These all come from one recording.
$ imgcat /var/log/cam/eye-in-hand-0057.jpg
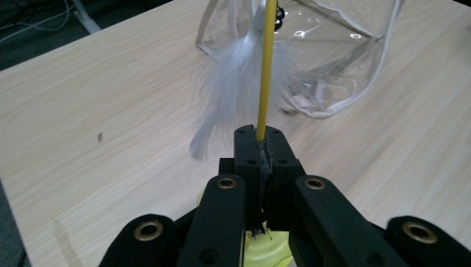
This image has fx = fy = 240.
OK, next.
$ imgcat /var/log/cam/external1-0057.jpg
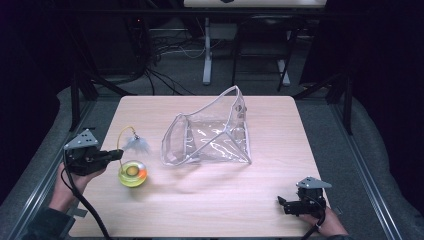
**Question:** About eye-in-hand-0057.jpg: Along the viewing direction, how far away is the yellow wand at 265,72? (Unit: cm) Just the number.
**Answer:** 9.1

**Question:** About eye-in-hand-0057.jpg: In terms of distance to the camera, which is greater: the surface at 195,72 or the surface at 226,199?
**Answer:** surface at 195,72

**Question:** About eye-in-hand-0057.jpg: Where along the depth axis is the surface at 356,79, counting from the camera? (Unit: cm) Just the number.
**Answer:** 36.8

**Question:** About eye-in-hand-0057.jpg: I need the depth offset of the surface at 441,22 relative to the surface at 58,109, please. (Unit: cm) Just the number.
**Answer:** 12.3

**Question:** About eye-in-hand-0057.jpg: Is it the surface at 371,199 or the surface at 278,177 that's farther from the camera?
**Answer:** surface at 371,199

